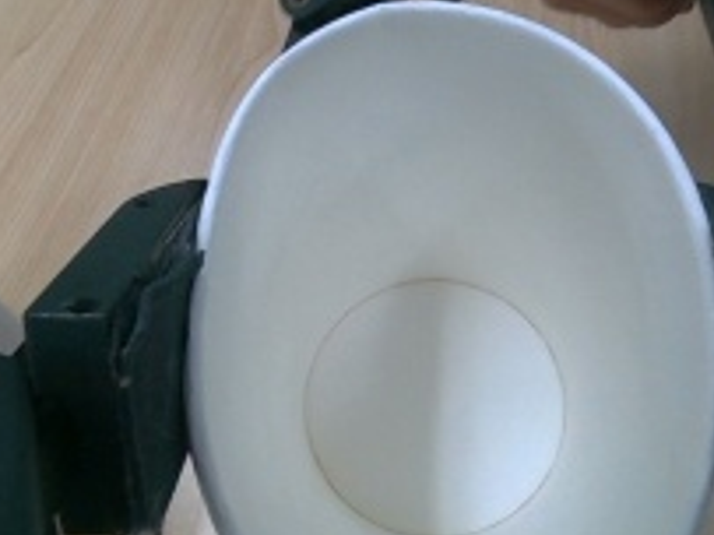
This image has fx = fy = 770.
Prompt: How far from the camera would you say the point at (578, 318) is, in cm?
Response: That's 10.6cm.

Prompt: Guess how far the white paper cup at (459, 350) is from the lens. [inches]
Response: Looks like 4.6in.

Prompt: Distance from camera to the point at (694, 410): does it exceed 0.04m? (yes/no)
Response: Yes.

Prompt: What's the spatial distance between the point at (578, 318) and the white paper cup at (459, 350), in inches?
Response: 0.8in

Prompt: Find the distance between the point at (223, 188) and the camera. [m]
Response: It's roughly 0.090m from the lens.

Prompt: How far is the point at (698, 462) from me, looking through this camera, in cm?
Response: About 8.2cm.

